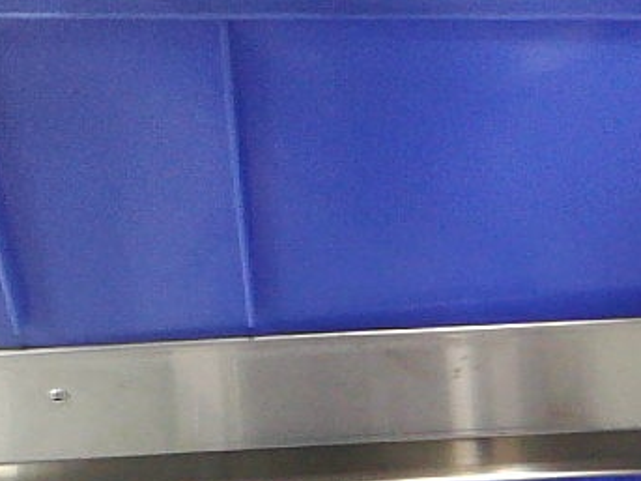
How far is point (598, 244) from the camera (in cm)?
41.3
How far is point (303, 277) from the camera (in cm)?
41.2
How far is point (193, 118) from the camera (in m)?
0.367
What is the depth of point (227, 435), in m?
0.452
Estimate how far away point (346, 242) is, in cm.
40.3
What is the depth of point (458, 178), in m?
0.388
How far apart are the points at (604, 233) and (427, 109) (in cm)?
10.0
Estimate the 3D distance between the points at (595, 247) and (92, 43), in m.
0.224
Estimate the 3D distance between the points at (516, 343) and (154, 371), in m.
0.169
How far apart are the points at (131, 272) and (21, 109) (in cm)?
8.1
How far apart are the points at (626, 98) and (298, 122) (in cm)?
13.4
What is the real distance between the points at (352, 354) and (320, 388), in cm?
2.4
